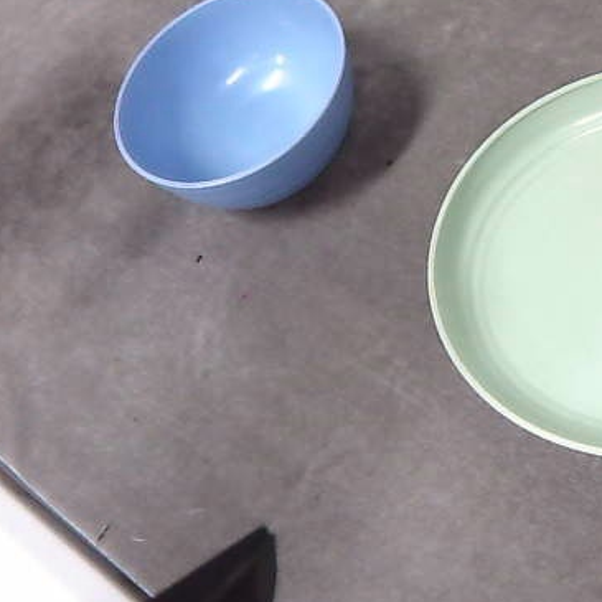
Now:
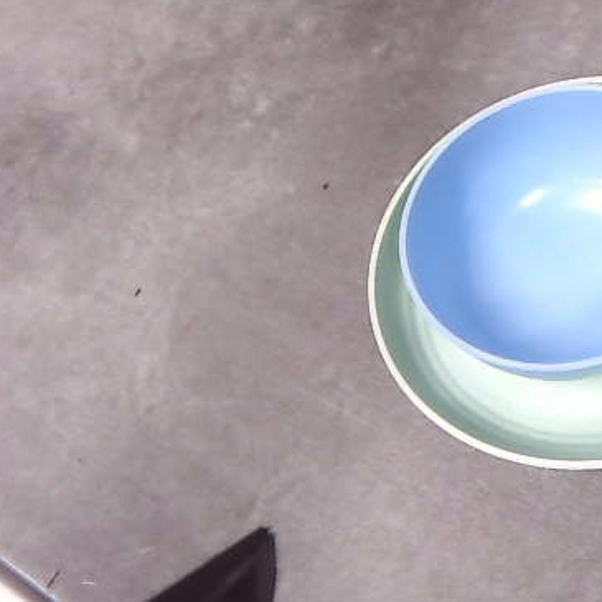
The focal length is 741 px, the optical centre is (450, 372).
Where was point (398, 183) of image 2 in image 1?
[463, 163]
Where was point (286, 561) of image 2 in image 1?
[331, 532]
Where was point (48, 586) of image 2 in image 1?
[98, 540]
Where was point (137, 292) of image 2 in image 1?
[199, 258]
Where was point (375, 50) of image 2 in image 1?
[446, 28]
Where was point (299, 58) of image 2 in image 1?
[370, 33]
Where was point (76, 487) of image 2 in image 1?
[130, 445]
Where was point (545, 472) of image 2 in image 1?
[596, 461]
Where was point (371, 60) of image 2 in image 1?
[442, 37]
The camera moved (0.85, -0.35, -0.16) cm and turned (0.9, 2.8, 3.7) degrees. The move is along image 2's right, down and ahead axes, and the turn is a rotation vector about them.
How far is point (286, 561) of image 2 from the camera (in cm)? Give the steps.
Match in image 1: (331, 532)
Lens distortion: small
With the camera's turn undone = (331, 532) rotated by (-0.9, -2.8, -3.7) degrees = (304, 554)
Shift in x = 304 - 286 = 18 px
Pixels from centre = 304 - 450 = -146 px
Depth = (focal length × move right - pixels from centre × move ahead) / shift = (741 × 0.85 - (-146) × (-0.16)) / 18 = (629.85 - 23.36) / 18 = 606.49 / 18 = 33.7 cm
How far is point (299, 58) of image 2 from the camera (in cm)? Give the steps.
Match in image 1: (370, 33)
Lens distortion: small
With the camera's turn undone = (370, 33) rotated by (-0.9, -2.8, -3.7) degrees = (312, 52)
Shift in x = 312 - 299 = 13 px
Pixels from centre = 312 - 450 = -138 px
Depth = (focal length × move right - pixels from centre × move ahead) / shift = (741 × 0.85 - (-138) × (-0.16)) / 13 = (629.85 - 22.08) / 13 = 607.77 / 13 = 46.8 cm
